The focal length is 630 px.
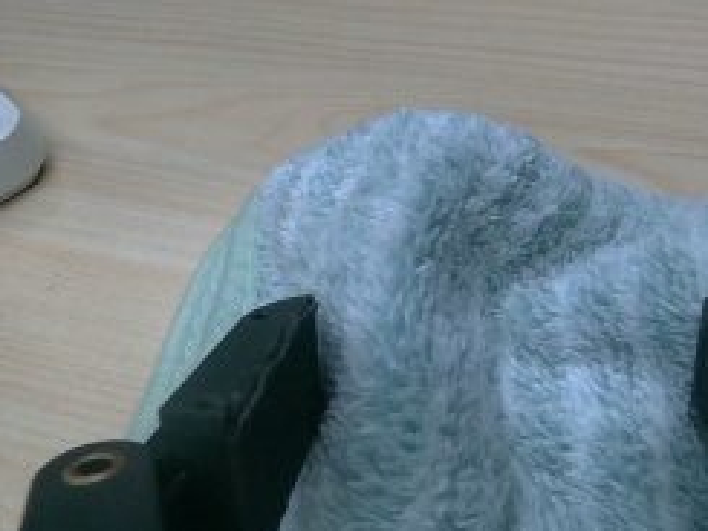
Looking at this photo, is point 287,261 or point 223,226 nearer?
point 287,261

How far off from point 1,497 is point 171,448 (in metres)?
0.093

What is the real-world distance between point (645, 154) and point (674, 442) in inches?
4.65

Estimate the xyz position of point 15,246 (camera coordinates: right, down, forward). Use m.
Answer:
(-0.092, -0.005, 0.189)

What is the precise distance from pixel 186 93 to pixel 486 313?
0.547 ft

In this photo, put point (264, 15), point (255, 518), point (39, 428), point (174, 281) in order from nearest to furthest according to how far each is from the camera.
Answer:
1. point (255, 518)
2. point (39, 428)
3. point (174, 281)
4. point (264, 15)

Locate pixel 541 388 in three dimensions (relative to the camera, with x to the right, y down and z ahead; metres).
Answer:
(0.030, 0.020, 0.096)

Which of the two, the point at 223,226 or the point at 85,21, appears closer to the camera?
the point at 223,226

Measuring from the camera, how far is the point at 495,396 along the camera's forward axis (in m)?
0.098

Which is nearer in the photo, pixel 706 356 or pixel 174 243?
pixel 706 356

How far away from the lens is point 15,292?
0.176 metres

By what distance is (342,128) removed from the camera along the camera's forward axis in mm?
204

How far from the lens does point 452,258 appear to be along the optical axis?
0.315 feet

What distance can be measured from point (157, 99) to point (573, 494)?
19.3 cm

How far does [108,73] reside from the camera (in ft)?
0.807

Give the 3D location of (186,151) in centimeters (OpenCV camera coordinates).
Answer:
(-5.1, -3.5, 20.7)

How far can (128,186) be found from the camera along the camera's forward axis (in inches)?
7.86

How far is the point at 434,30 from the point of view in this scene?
23.7 centimetres

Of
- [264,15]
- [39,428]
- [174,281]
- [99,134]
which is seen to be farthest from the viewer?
[264,15]

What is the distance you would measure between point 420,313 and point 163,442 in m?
0.037

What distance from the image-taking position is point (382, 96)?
0.213m

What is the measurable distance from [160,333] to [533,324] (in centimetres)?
9.8

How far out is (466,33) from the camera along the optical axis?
0.765 feet
